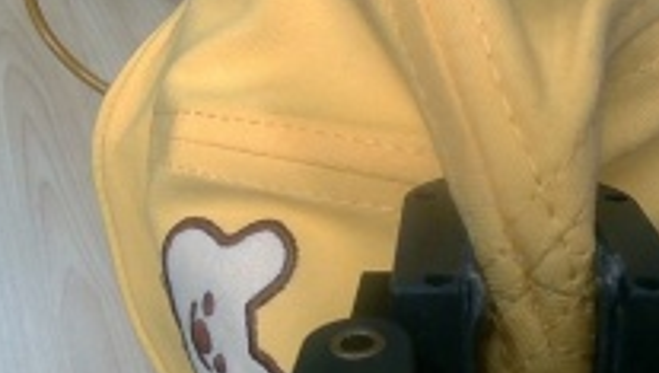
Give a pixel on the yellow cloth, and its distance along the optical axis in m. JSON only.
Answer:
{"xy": [536, 304], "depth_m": 0.086}

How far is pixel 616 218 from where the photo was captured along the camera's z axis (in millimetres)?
92

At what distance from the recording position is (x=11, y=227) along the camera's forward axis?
433 millimetres

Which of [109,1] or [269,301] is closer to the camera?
[269,301]

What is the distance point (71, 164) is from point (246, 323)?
0.365 metres

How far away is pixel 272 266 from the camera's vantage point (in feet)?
0.383

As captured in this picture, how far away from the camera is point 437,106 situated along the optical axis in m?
0.090

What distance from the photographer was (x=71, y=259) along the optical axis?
1.394ft

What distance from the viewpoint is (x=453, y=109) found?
8.9cm

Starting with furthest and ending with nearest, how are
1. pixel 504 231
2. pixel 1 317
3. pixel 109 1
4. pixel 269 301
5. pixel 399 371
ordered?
1. pixel 109 1
2. pixel 1 317
3. pixel 269 301
4. pixel 504 231
5. pixel 399 371

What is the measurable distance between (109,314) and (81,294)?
20 millimetres

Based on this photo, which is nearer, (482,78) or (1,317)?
(482,78)

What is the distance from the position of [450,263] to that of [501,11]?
34 mm

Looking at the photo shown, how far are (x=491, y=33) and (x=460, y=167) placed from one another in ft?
0.058

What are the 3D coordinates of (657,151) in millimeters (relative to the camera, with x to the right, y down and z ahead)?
(69, -8, 138)

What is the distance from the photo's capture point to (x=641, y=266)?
0.078m

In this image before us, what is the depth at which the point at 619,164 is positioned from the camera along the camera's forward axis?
138 mm

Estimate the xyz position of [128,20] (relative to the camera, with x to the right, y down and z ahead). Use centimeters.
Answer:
(-13.2, -11.2, 49.9)
